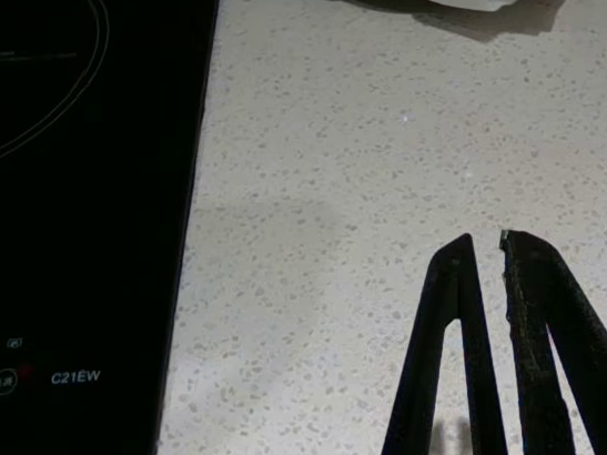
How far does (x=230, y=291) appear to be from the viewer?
34.0 cm

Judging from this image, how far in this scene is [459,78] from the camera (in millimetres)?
394

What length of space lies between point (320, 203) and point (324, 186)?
11mm

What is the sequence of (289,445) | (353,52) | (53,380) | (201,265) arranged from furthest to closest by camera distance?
(353,52) > (201,265) > (53,380) > (289,445)

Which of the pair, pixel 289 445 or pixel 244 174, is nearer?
pixel 289 445

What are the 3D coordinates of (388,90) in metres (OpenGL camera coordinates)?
(0.047, 0.075, -0.397)

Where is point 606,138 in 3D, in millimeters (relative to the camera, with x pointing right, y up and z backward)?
(156, 47, -353)

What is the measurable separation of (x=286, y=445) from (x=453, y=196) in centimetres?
14.3

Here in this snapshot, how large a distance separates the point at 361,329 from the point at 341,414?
0.132 ft

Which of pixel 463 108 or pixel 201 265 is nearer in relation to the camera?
pixel 201 265

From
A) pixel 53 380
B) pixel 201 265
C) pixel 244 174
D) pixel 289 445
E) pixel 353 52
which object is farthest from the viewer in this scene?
pixel 353 52

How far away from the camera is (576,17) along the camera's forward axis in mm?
407

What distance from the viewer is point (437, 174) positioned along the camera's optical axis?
1.172 feet

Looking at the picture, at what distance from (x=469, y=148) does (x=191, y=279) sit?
15.2 centimetres

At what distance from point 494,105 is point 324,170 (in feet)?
0.321

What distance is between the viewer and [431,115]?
38.1 cm

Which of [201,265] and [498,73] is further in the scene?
[498,73]

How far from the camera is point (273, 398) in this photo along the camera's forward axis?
0.998 ft

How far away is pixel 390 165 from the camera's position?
366 millimetres

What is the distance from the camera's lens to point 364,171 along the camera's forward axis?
1.205 ft

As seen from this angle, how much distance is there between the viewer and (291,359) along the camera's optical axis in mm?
314

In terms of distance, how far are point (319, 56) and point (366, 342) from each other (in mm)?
186

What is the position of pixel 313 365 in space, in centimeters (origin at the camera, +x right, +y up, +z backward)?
(0.5, -6.0, -31.0)
